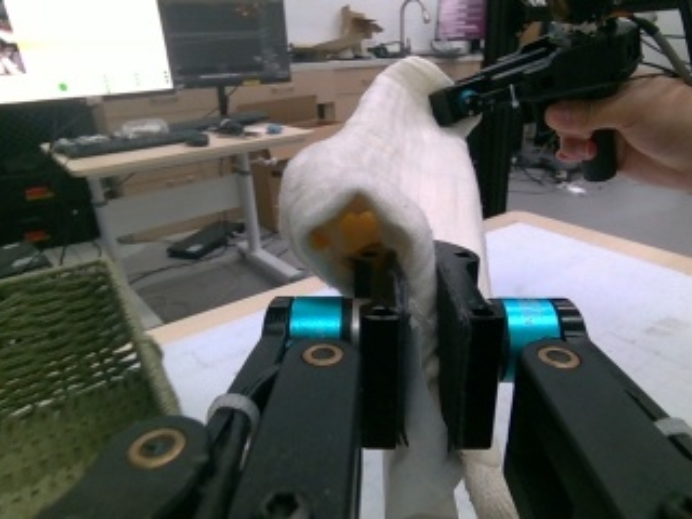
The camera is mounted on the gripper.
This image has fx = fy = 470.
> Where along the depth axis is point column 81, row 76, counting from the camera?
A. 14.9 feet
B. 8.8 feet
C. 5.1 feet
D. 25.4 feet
C. 5.1 feet
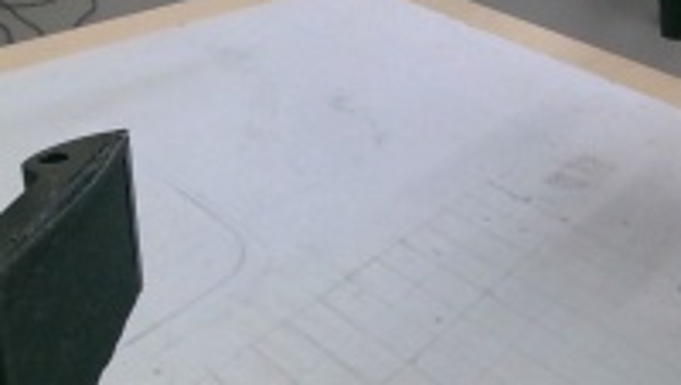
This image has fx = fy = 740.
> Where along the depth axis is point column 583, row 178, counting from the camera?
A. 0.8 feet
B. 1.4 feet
B. 1.4 feet
